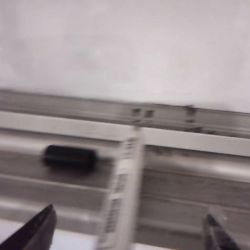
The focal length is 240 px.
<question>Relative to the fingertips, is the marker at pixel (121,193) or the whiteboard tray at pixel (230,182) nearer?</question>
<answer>marker</answer>
